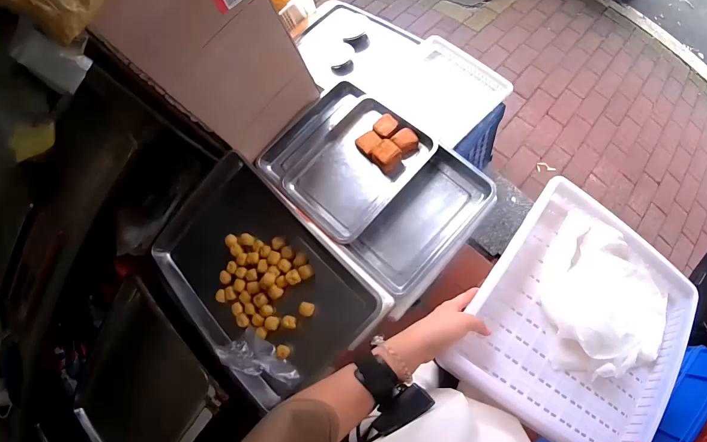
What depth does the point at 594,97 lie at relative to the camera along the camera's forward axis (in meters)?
1.593

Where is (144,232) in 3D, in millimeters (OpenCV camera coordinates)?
(-621, 21, 964)

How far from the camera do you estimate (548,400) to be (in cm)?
41.5

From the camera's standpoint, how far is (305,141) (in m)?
1.117

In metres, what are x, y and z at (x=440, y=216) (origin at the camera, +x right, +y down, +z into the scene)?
(0.232, -0.012, 0.966)

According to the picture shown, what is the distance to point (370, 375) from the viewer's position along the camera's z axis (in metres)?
0.371

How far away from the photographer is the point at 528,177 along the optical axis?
1552 mm

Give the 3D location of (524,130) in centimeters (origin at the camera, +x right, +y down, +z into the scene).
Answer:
(80.7, -44.9, 159.9)

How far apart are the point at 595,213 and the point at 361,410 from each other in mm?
470

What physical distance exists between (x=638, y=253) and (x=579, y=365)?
0.227m

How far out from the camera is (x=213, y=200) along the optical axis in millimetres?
997

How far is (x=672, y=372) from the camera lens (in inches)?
14.43

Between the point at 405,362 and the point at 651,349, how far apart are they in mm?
407

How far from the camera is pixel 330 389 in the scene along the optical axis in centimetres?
36.6

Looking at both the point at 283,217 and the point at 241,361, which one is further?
the point at 283,217

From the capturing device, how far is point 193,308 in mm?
935

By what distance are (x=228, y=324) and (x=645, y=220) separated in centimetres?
181.5

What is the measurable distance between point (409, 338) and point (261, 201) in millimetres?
685

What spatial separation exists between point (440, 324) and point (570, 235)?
0.892ft
